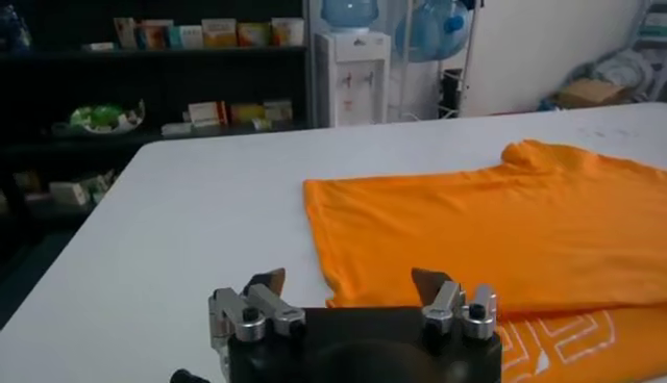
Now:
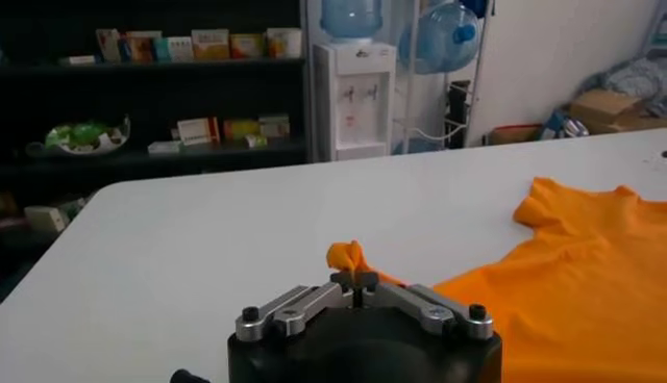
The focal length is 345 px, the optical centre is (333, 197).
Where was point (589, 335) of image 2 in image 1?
[492, 229]
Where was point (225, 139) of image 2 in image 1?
[232, 122]
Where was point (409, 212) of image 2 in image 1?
[383, 162]
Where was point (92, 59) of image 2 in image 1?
[110, 46]
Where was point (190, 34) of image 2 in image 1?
[200, 23]
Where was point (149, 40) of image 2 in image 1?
[162, 28]
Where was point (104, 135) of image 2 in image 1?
[123, 116]
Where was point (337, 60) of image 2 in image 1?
[336, 48]
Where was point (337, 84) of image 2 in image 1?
[336, 71]
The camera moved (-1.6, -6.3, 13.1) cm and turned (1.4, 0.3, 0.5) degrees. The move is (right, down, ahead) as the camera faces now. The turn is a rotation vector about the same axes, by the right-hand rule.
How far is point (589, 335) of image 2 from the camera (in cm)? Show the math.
Same point in image 1: (492, 229)
Lens distortion: small
Without the rotation = (492, 229) rotated by (-1.4, -0.3, -0.5) degrees = (491, 236)
Disparity in y = 236 − 335 = -99 px
Pixels from centre = 236 − 197 = 39 px
Depth = (focal length × move down − pixels from centre × move ahead) ÷ disparity = (345 × (-6.3) − 39 × 13.1) ÷ (-99) = (-2173.5 − 510.9) ÷ (-99) = -2684.4 ÷ (-99) = 27.1 cm
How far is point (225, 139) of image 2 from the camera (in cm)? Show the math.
Same point in image 1: (232, 122)
Lens distortion: small
Without the rotation = (232, 122) rotated by (-1.4, -0.3, -0.5) degrees = (230, 132)
Disparity in y = 132 − 139 = -7 px, too small to triangulate
Depth ≈ 163.5 cm
